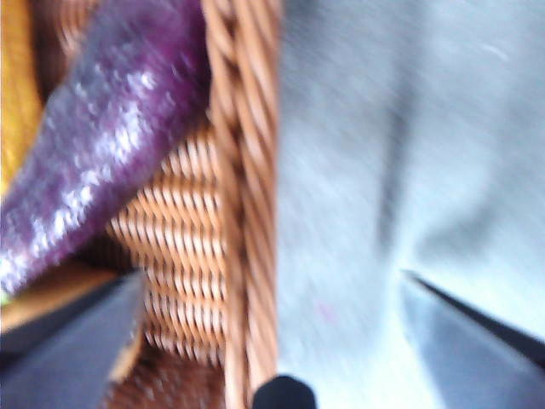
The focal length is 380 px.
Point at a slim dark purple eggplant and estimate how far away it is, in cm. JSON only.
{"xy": [94, 145], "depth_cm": 12.6}
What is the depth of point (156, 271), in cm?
20.1
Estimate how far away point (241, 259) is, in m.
0.126
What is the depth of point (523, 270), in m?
0.137
